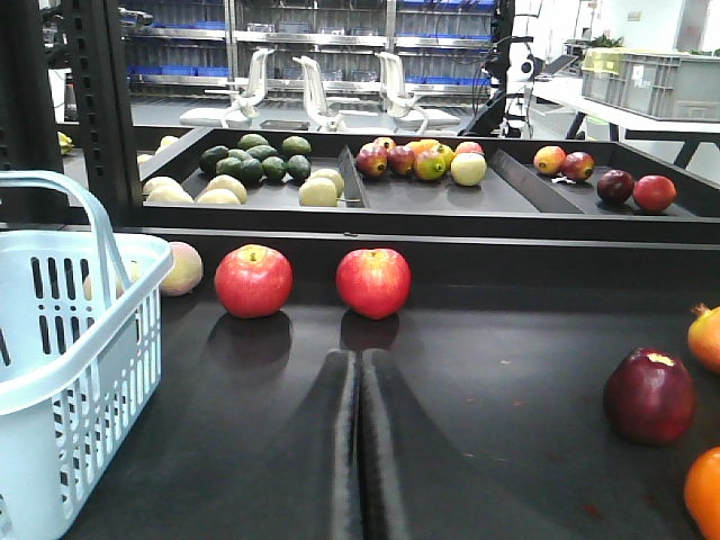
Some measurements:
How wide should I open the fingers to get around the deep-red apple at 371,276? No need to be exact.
To grasp the deep-red apple at 371,276, the gripper must open about 0.10 m.
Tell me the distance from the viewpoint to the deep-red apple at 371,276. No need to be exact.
The camera sees the deep-red apple at 371,276 at a depth of 0.70 m.
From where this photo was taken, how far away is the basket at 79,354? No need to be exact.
The distance between the camera and the basket at 79,354 comes out to 0.37 m.
